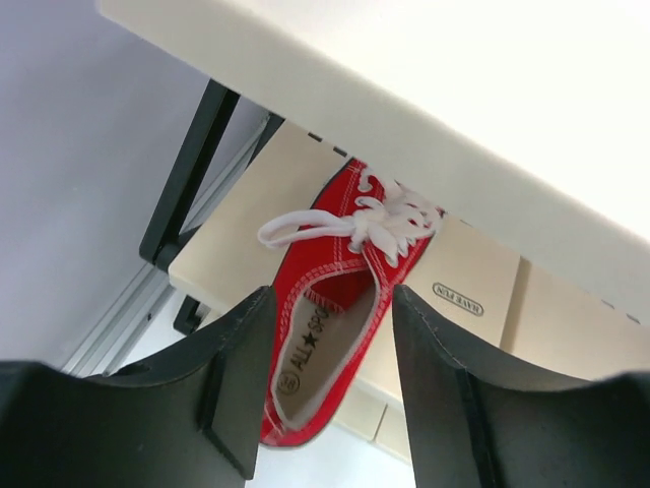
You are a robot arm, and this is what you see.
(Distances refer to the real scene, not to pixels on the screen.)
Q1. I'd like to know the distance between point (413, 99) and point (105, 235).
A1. 0.391 metres

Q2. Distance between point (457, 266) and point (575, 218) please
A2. 0.230 metres

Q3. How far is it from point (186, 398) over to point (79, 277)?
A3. 0.394 metres

